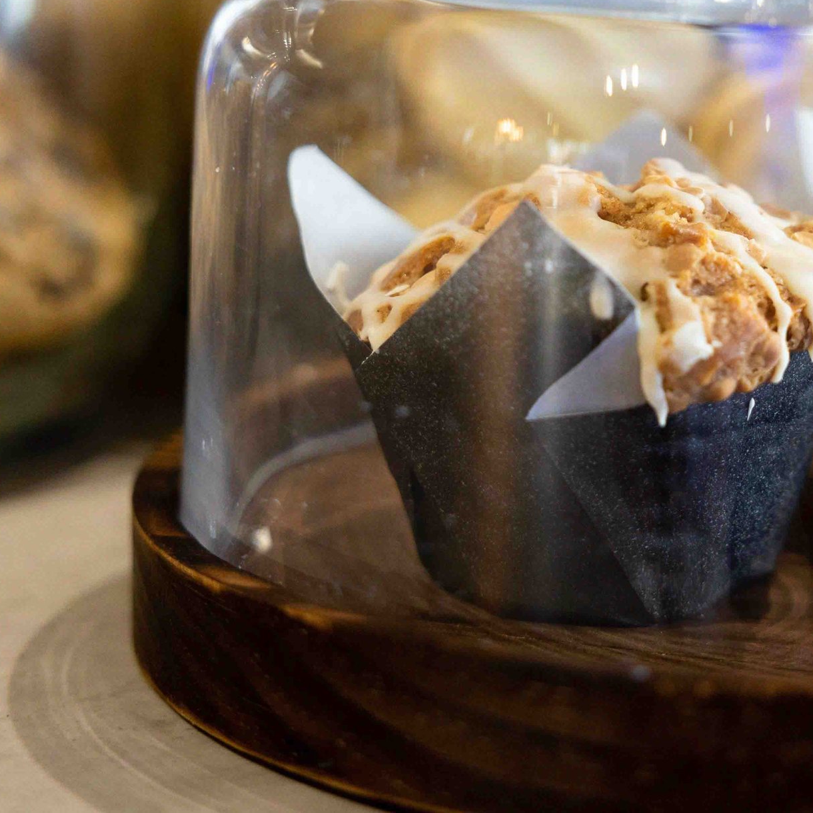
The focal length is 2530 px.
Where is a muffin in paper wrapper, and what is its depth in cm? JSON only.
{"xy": [564, 428], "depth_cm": 41.3}
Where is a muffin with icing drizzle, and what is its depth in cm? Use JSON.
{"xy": [669, 268], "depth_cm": 41.1}
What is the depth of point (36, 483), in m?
0.58
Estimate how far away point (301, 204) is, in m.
0.46
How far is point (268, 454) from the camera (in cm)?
47.3
